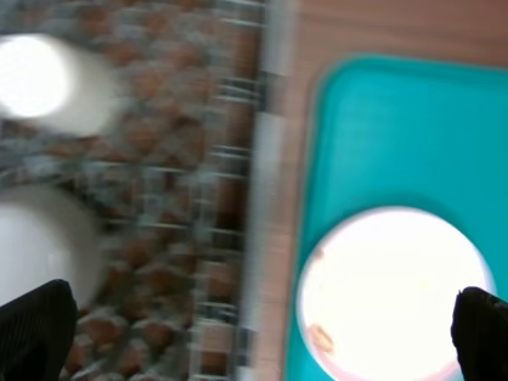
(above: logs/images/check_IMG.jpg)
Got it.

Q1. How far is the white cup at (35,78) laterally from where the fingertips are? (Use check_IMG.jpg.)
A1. left by 15.2cm

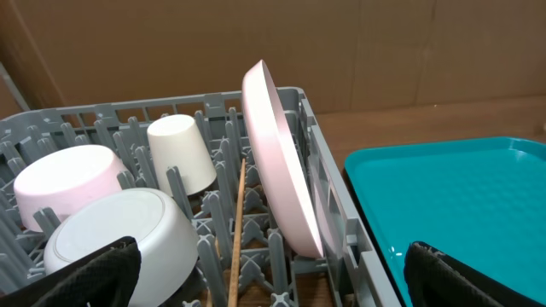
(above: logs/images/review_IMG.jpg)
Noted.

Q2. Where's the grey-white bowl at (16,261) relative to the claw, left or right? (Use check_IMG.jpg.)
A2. left

